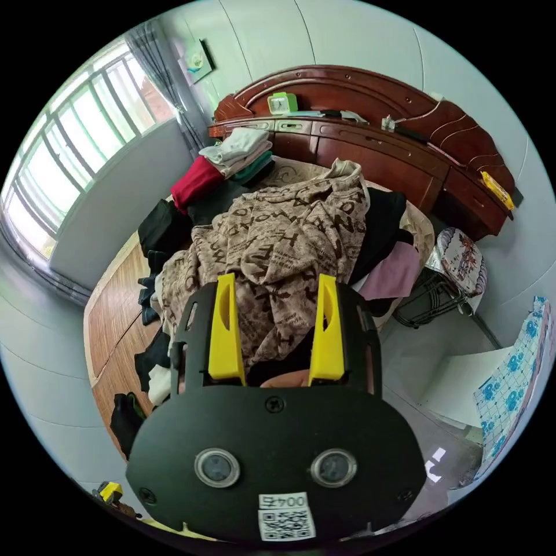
From the look of it, the point at [230, 411] is 1.7 in from the camera.
The distance separating the point at [289, 416] and the point at [225, 403] is roughly 0.9 in.
The direct distance between the point at [286, 416] and the point at [212, 402] works out to 1.0 in.
